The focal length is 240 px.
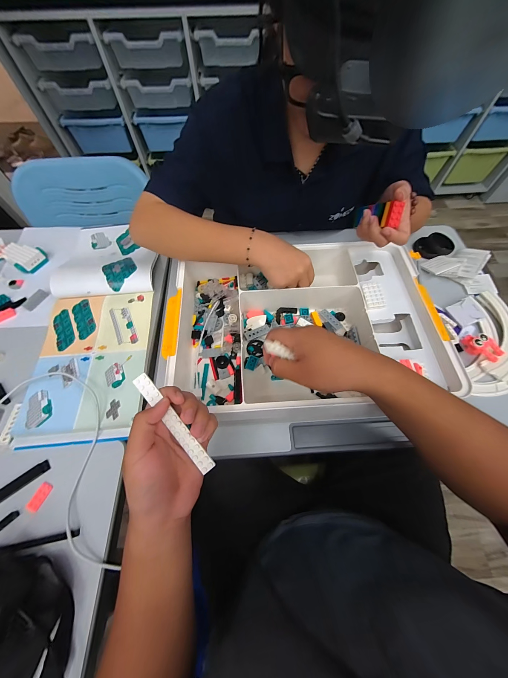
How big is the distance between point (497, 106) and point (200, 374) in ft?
5.830

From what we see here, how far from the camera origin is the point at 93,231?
0.585 m

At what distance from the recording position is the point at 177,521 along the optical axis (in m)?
0.233

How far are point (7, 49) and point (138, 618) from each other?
5.545 ft

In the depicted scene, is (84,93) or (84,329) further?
(84,93)

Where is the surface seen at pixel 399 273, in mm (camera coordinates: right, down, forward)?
(271, -121, 448)

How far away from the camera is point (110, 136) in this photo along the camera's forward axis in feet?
3.767

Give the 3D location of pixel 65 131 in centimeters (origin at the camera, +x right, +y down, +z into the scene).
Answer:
(-87.5, -96.4, 112.3)

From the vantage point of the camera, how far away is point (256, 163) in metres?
0.456

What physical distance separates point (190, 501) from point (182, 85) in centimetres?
147.2

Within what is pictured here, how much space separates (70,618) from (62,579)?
40mm

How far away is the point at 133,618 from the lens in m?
0.228

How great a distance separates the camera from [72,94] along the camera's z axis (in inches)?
40.11

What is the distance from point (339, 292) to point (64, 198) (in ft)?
2.678

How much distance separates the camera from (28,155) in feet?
5.743

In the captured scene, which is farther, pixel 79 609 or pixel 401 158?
pixel 401 158

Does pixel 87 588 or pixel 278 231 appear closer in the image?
pixel 87 588

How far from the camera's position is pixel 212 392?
1.275 feet

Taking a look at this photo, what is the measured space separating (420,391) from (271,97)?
499 millimetres

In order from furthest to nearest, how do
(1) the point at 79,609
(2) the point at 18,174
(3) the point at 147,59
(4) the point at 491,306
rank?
(3) the point at 147,59
(2) the point at 18,174
(4) the point at 491,306
(1) the point at 79,609

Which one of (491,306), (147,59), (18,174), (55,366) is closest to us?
(55,366)

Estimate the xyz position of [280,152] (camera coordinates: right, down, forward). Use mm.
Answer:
(50, -350, 452)

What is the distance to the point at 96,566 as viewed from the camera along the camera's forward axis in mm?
304
